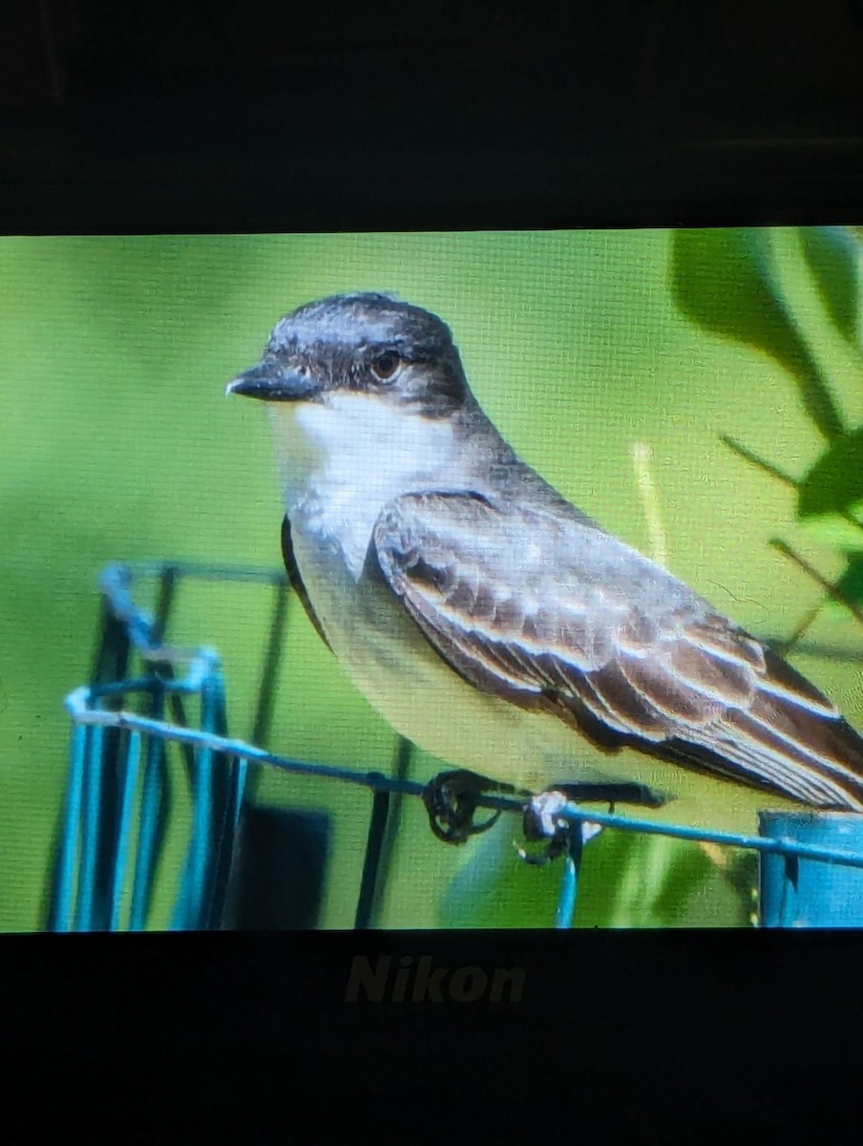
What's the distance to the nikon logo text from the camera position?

The camera is 19.2 centimetres from the nikon logo text.

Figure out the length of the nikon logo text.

Probably 1.5 centimetres.

